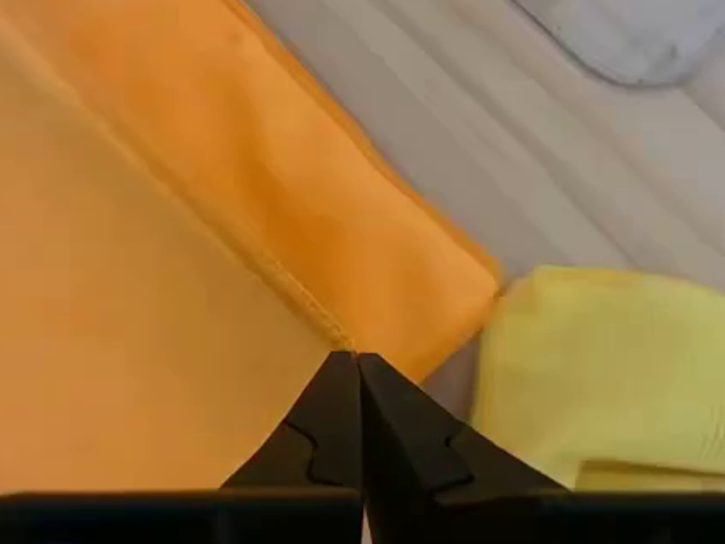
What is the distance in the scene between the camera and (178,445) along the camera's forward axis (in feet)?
0.58

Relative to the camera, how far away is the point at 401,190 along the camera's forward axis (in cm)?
19.5

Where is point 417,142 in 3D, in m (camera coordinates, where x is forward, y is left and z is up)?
(0.202, -0.019, 0.046)

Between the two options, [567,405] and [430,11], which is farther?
[430,11]

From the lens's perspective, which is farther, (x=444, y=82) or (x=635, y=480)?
(x=444, y=82)

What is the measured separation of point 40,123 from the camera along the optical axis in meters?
0.20

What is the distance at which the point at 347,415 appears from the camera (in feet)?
0.25

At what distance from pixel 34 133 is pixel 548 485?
215 mm

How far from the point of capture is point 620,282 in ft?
0.61

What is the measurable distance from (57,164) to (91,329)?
65 mm

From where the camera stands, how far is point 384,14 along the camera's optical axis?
0.21 metres

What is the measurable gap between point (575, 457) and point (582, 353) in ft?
0.10

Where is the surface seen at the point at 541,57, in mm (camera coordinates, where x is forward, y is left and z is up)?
(211, -65, 79)

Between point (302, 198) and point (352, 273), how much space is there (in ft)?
0.10

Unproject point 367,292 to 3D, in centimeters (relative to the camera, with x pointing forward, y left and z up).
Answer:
(18.7, -0.1, -0.7)

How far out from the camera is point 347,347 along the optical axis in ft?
0.60

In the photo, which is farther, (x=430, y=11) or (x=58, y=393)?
(x=430, y=11)

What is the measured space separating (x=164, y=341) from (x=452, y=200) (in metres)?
0.11

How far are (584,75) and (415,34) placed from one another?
0.207ft

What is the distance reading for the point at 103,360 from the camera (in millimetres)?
183

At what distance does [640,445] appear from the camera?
172 mm
